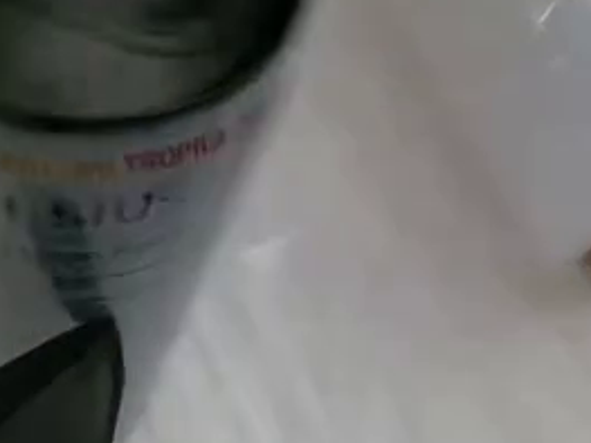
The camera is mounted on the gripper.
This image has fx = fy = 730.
Check if point column 401, row 50 is closer to camera than point column 351, row 385. Reply YES or NO.
NO.
What's the camera's distance to point column 214, row 417? Tell me briefly.
The depth is 218 mm.
If I'm looking through this camera, how far away is point column 237, row 354? Tell me briefly.
230 mm or so.
Point column 506, row 212 — depth? Tell me briefly.
Depth: 290 mm.
Could you check which is nearer to the camera, point column 461, row 151 or point column 374, row 297? Tell me briefly.
point column 374, row 297
